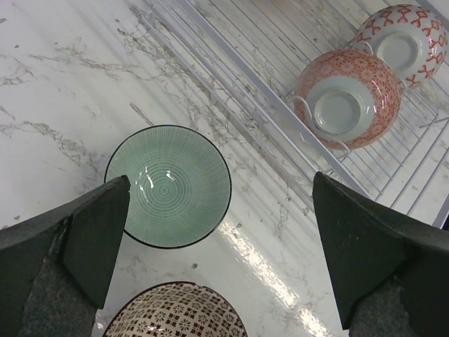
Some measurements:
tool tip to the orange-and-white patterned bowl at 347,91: 21.4 cm
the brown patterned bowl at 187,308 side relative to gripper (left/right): left
